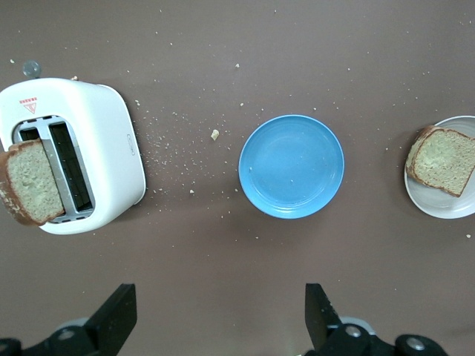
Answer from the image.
> The blue plate at pixel [291, 161]: how do the jaws need to move on all three axes to get there (cm)? Use a full sentence.
For the jaws to reach the blue plate at pixel [291, 161], they need to travel 10.8 cm to the right, 6.6 cm up and 39.7 cm forward.
> relative position of the bread slice at pixel [28, 189] wrt fingertips in gripper coords
(Unit: cm) Use a full sentence.
Seen from the gripper's frame, the fingertips reach the bread slice at pixel [28, 189] by moving 25.7 cm to the left, 3.4 cm up and 19.9 cm forward.
> Before grasping the toaster at pixel [79, 119], does the gripper need to go left?
Yes.
> Where along the depth axis is the toaster at pixel [79, 119], counting from the camera (cm)? Use a full sentence.
Along the camera's viewing axis, the toaster at pixel [79, 119] is 38.8 cm out.
